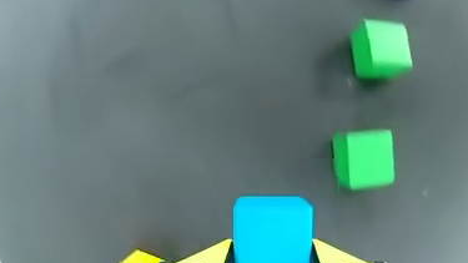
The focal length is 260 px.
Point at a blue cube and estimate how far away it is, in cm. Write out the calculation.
Pixel: (271, 236)
Edges: (232, 238), (312, 238)
Size in pixels = 312 − 232 = 80 px
Actual size ≈ 3.1 cm
Distance = focal length × actual size ÷ size in pixels = 260 × 3.1 ÷ 80 = 10.1 cm
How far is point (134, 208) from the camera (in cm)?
16.8
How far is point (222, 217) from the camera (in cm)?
17.1
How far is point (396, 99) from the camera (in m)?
0.177
